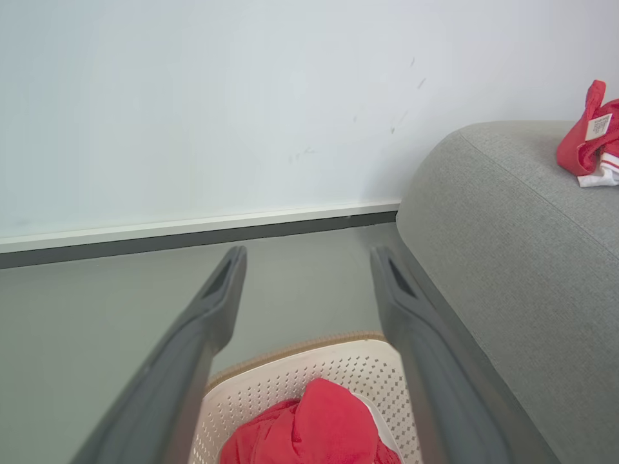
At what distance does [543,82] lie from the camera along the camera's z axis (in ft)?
2.189

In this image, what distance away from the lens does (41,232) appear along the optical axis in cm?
52.1

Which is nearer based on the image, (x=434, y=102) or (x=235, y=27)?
(x=235, y=27)

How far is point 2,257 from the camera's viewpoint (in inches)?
20.38

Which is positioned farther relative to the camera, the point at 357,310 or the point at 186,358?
the point at 357,310

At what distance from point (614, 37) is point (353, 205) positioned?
662 mm

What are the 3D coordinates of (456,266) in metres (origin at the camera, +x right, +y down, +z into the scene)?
(0.227, 0.053, 0.480)

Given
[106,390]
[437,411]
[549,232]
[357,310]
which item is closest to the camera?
[437,411]

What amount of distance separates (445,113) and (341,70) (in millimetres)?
256

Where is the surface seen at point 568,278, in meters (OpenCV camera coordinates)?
(0.292, 0.053, 0.343)

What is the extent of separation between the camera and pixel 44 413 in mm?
390

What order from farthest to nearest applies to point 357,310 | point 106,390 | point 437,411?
point 357,310 > point 106,390 > point 437,411

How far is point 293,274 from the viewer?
641 mm

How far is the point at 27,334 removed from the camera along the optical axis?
460mm

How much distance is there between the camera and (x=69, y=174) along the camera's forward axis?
0.479 m

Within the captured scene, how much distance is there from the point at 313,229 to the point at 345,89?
0.307 m

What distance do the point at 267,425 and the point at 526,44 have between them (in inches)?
31.06

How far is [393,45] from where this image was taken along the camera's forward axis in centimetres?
51.8

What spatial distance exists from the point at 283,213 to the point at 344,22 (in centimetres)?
34.9

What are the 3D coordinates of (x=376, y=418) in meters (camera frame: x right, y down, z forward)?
(0.099, 0.273, 0.441)

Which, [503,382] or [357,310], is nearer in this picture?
[503,382]

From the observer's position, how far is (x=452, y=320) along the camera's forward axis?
19.32 inches

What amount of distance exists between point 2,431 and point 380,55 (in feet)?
2.526
